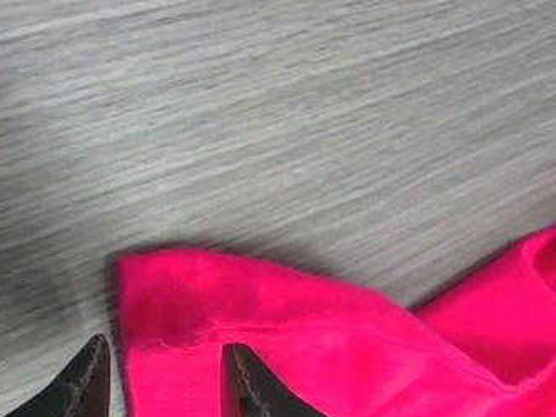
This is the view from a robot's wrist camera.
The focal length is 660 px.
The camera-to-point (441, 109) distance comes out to 8.1 inches.
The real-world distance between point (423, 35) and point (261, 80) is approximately 2.2 inches.
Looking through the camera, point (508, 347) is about 9.4 inches away.
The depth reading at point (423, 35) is 7.4 inches.
